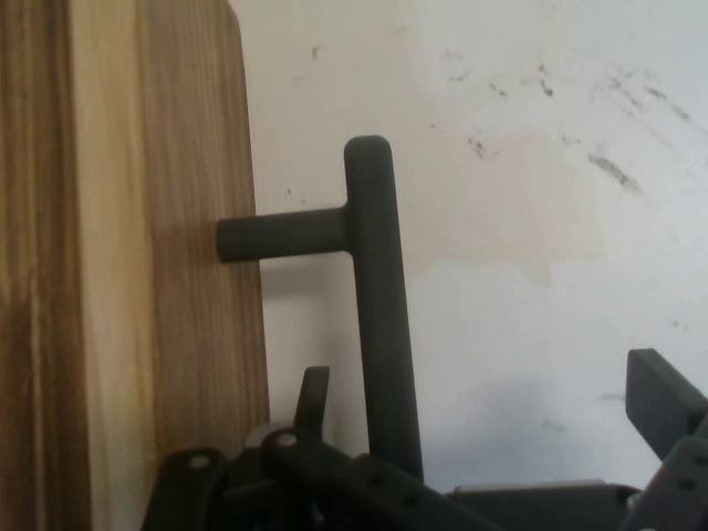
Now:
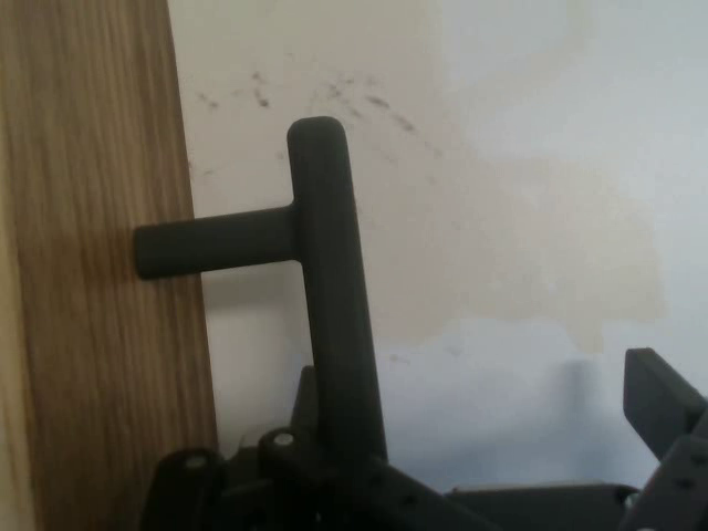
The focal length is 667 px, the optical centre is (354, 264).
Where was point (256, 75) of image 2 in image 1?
[545, 68]
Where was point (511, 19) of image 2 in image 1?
out of view
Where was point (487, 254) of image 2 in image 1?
out of view
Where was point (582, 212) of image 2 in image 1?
out of view
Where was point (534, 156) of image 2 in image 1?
out of view
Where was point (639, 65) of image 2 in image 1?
out of view
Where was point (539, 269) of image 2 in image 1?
out of view
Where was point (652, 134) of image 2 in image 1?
out of view
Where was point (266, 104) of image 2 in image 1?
[554, 93]
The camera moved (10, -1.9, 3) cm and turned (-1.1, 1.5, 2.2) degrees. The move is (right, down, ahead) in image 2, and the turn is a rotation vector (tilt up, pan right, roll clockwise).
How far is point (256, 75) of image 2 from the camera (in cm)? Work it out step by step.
Same point in image 1: (545, 68)
Lens distortion: small
Corrected for the turn = (545, 68) rotated by (1.1, -1.5, -2.2) degrees = (519, 49)
Parallax in x = 519 - 256 = 263 px
Pixels from centre = 519 - 354 = 165 px
Depth = (focal length * move right - pixels from centre * move ahead) / parallax = (667 * 10 - 165 * 3) / 263 = (6670 - 495) / 263 = 6175 / 263 = 23.5 cm
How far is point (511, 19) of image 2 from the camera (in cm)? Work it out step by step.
Same point in image 1: out of view, so can't triangulate
Depth by eye: about 23.2 cm
